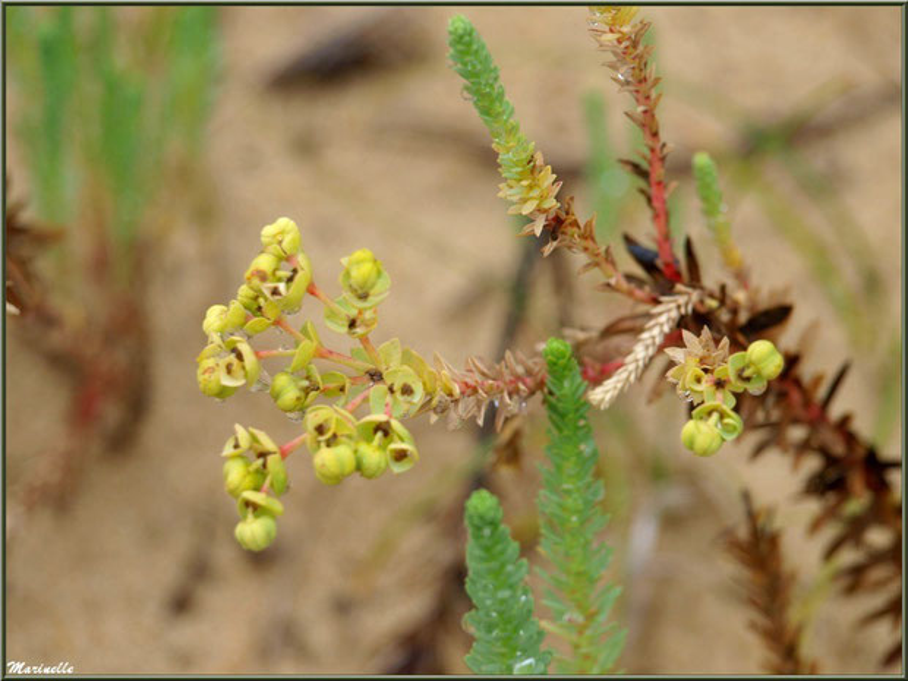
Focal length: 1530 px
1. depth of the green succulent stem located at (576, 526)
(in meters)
About 0.205 meters
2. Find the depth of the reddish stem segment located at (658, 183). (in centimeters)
About 20.3 centimeters
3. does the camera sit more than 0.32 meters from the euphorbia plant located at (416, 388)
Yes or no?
No
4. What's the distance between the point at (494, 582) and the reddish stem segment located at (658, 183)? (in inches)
About 2.2 inches
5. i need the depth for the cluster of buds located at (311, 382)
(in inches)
About 7.1 inches
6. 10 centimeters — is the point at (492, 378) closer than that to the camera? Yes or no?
No
